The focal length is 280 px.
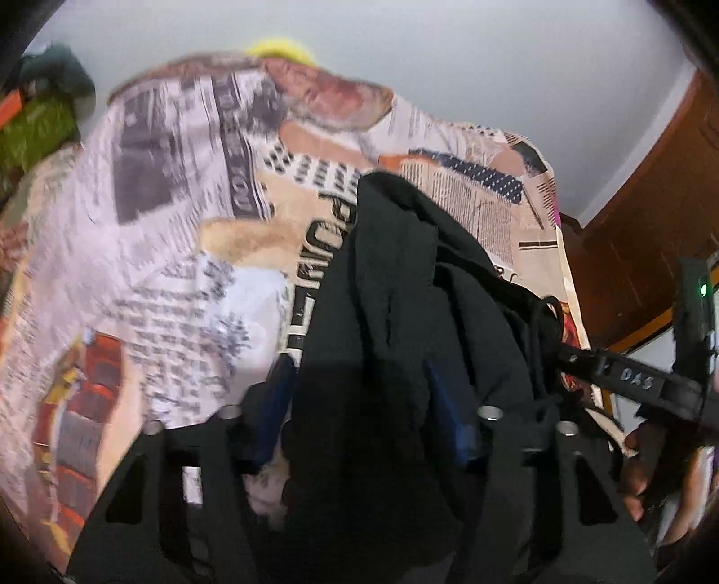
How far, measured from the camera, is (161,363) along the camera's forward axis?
0.508 ft

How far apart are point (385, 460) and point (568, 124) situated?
1601mm

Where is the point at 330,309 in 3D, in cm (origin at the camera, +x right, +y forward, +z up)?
(-1.6, 14.4, -1.0)

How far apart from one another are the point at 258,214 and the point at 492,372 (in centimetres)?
19.3

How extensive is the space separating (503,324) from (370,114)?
304 millimetres

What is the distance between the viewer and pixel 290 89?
261 mm

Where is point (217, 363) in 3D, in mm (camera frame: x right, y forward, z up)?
(-86, 147, -45)

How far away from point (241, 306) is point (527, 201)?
42.5 cm

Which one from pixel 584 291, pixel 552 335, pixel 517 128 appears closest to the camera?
pixel 552 335

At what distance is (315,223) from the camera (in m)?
0.229

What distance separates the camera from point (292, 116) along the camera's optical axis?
25.7cm

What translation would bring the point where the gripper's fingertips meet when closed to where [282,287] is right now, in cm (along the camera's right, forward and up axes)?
(-4.8, 3.5, 3.6)

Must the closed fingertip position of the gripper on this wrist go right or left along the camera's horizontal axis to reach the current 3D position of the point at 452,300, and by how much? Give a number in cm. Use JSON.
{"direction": "right", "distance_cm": 5.7}

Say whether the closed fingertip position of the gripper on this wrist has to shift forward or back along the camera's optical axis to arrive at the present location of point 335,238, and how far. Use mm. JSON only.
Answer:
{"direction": "forward", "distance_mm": 102}

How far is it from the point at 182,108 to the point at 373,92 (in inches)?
10.22

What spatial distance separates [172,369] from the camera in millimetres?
153

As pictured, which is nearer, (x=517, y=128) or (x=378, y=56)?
(x=378, y=56)

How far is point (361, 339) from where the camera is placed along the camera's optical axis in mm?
134

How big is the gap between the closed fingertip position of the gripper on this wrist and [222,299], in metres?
0.094

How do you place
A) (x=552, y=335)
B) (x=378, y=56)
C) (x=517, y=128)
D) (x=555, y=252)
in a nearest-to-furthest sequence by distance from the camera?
1. (x=552, y=335)
2. (x=555, y=252)
3. (x=378, y=56)
4. (x=517, y=128)

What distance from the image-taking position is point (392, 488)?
0.314 ft

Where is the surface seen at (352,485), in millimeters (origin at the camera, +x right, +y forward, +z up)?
(-3, 99, -86)

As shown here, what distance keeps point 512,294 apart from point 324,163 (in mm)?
215

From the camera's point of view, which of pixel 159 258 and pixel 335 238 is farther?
pixel 335 238

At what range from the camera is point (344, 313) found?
142 mm

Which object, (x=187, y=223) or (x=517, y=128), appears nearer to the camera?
(x=187, y=223)

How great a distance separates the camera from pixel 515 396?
122mm
